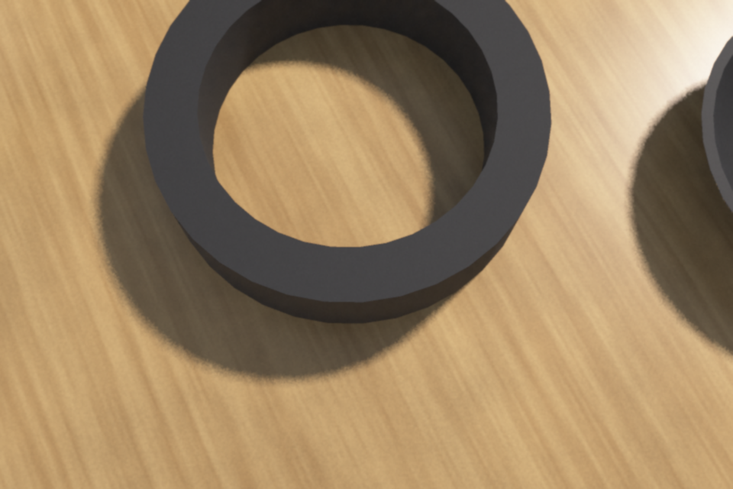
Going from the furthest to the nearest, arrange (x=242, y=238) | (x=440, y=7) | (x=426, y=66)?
(x=426, y=66) > (x=440, y=7) > (x=242, y=238)

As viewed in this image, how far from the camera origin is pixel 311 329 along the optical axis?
0.217m

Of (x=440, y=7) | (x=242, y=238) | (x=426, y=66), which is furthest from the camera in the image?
(x=426, y=66)

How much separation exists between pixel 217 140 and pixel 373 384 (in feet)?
0.265

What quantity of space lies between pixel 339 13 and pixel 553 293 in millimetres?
99

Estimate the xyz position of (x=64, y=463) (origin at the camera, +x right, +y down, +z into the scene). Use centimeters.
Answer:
(-7.5, 5.4, 20.6)

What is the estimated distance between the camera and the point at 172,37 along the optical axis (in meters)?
0.215

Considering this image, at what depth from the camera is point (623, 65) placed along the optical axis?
24.1cm

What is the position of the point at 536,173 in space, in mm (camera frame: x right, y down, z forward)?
(42, -17, 205)

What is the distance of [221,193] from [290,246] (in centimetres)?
2.2

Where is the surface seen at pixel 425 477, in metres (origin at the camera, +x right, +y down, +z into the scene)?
(0.015, 0.058, 0.206)

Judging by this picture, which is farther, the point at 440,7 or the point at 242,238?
the point at 440,7

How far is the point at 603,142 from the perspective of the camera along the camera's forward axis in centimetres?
23.4

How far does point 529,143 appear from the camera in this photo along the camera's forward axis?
0.680 feet

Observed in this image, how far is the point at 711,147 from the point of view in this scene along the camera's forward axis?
0.210 metres

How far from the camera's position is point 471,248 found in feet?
0.653

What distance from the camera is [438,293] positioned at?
208mm

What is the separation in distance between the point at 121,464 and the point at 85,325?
0.122 feet

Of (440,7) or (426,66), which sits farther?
(426,66)

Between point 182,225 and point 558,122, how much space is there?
109 mm

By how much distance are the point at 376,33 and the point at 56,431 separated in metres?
0.140

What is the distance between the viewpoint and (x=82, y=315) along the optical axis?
21.8cm
